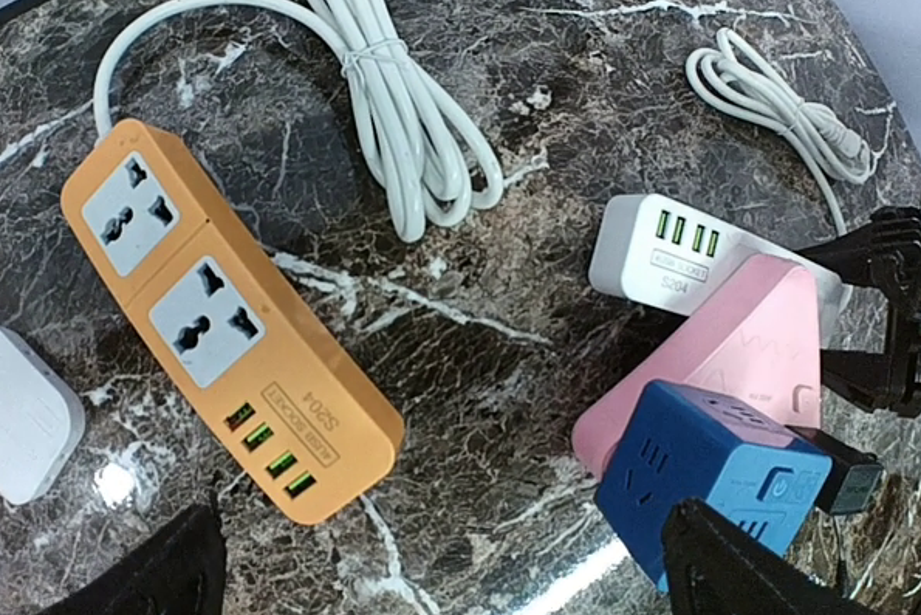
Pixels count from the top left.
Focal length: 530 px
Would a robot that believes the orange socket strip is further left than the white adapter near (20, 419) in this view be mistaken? yes
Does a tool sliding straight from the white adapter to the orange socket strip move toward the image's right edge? yes
